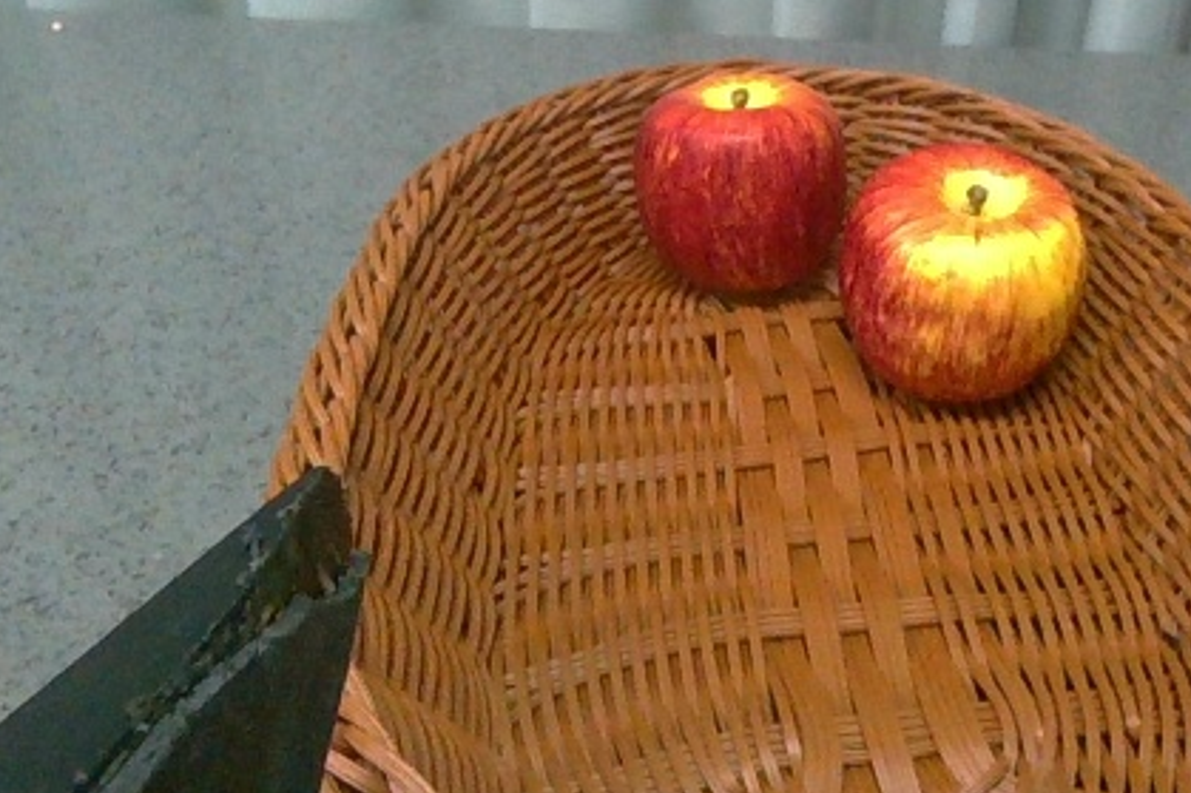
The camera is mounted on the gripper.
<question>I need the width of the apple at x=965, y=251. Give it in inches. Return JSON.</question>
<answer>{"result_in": 2.7}</answer>
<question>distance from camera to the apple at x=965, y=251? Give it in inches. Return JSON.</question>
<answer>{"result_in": 12.0}</answer>
